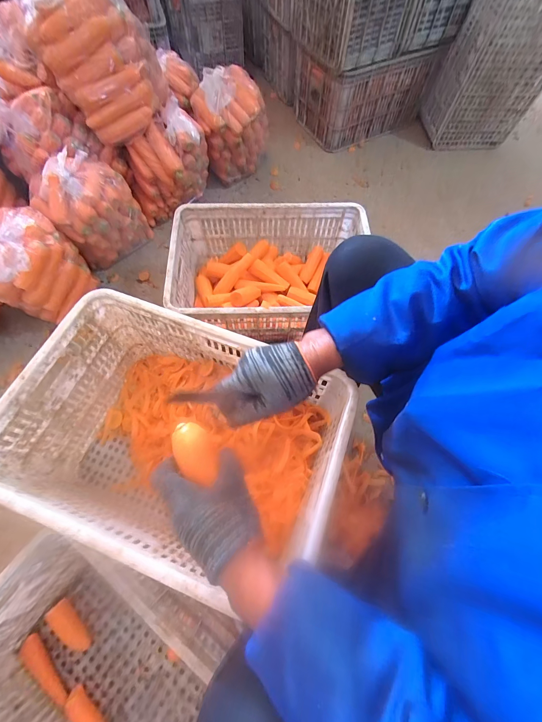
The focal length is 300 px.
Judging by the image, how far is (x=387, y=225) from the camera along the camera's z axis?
1374 mm

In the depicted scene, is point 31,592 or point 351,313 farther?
point 31,592

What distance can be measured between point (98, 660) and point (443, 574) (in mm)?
812

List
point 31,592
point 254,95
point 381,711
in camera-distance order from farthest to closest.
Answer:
point 254,95, point 31,592, point 381,711

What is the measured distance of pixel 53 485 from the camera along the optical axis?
0.633m

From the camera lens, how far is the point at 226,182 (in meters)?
1.263

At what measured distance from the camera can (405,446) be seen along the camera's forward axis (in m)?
0.312

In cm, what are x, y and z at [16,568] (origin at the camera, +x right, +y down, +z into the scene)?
(-41.9, 34.2, 49.2)

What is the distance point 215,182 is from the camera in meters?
1.253

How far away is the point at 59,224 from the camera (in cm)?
84.1

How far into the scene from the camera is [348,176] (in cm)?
128.6

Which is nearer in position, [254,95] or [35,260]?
[35,260]

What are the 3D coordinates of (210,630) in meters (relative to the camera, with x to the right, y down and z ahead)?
(-0.107, 0.481, 0.533)

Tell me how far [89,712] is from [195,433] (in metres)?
0.737

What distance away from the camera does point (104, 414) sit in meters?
0.810

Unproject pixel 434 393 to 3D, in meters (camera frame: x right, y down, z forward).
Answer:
(0.148, 0.029, 0.269)

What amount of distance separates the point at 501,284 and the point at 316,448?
20.28 inches

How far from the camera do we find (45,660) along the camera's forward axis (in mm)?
634

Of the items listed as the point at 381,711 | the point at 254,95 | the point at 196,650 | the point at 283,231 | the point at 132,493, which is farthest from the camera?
the point at 254,95

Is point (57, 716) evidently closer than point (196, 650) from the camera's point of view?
No

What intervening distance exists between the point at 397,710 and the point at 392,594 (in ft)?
0.272

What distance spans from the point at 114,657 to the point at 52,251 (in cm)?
97.7

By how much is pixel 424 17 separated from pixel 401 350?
1510 millimetres
